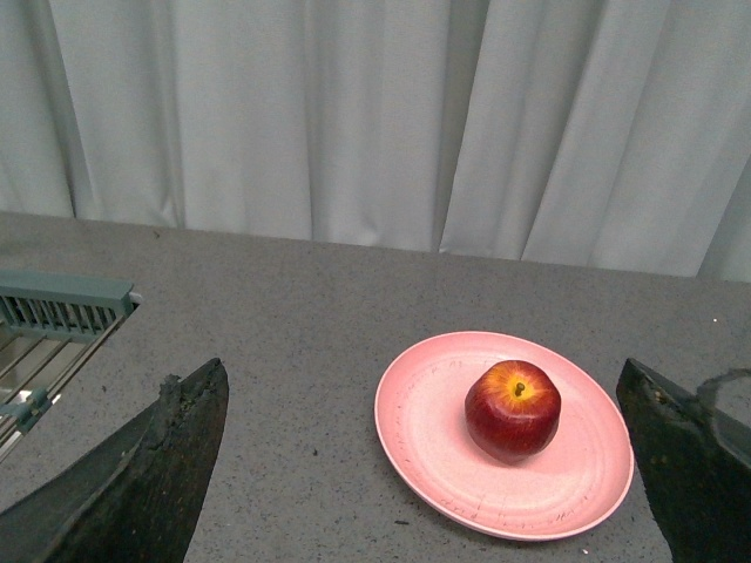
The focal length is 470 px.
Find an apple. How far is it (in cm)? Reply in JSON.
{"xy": [514, 411], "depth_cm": 37.4}
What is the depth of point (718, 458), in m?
0.073
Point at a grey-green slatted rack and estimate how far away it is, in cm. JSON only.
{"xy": [60, 307], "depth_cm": 62.1}
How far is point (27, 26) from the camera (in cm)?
62.8
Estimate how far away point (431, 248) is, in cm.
73.6
